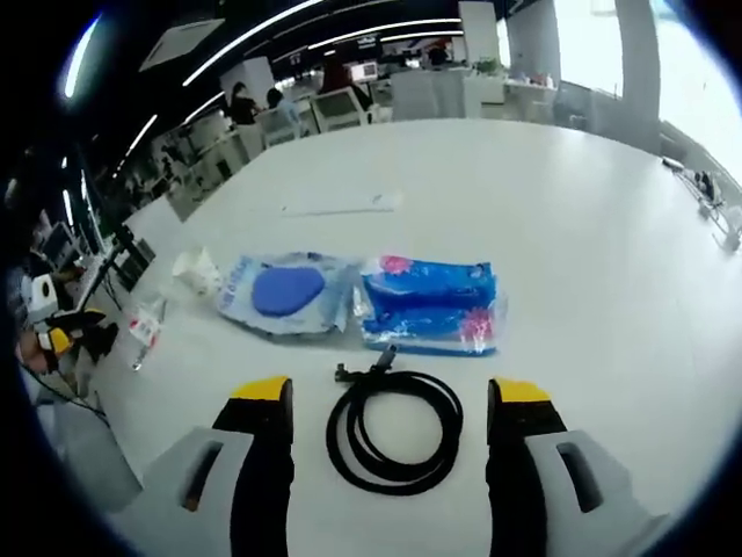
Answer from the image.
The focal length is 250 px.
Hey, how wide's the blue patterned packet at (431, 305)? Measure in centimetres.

13.0 cm

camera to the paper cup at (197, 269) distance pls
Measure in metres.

0.259 m

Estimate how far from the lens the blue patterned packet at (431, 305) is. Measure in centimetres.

22.4 cm

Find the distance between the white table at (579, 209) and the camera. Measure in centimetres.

30.5 cm

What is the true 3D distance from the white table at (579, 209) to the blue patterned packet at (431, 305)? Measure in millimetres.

320 mm

